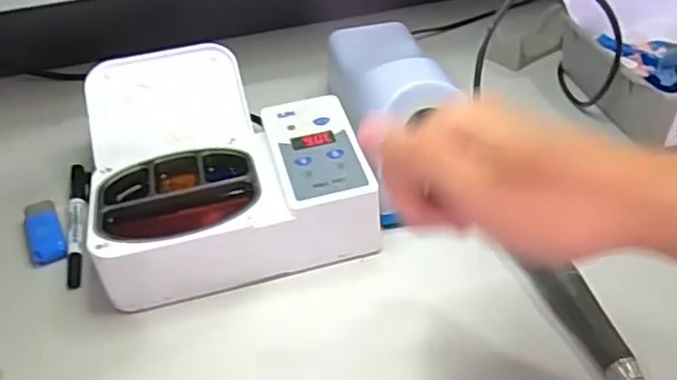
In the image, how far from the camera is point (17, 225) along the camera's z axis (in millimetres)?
468

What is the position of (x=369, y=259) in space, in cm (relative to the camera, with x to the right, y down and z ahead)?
(2.1, 4.8, 42.2)

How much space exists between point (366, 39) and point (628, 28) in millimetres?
253

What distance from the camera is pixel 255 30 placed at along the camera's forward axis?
30.44 inches

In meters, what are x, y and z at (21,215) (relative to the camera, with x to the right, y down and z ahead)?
(-0.249, 0.020, 0.477)

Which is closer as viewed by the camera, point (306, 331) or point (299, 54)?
point (306, 331)

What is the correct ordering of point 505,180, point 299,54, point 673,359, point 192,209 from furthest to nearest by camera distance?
point 299,54 → point 192,209 → point 673,359 → point 505,180

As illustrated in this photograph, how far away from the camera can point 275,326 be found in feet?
1.243

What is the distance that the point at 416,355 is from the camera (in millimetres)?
363

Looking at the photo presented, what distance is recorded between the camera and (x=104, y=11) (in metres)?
0.711

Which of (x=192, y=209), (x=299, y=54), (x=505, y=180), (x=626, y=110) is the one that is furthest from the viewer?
(x=299, y=54)

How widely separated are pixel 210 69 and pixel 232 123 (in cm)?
5.4

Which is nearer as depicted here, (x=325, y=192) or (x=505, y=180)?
(x=505, y=180)

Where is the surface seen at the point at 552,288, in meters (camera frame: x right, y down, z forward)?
(0.130, 0.060, 0.370)

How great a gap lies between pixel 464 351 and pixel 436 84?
0.181 metres

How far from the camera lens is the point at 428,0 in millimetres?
795

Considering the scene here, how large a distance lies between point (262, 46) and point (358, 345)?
0.478 m

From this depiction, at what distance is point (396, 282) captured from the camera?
40.0 centimetres

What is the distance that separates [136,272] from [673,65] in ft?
1.492

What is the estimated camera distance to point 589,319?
1.148 ft

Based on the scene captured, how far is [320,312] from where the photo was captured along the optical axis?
38.9 centimetres

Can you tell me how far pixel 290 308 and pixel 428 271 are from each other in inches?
3.68

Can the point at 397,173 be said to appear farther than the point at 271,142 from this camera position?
No
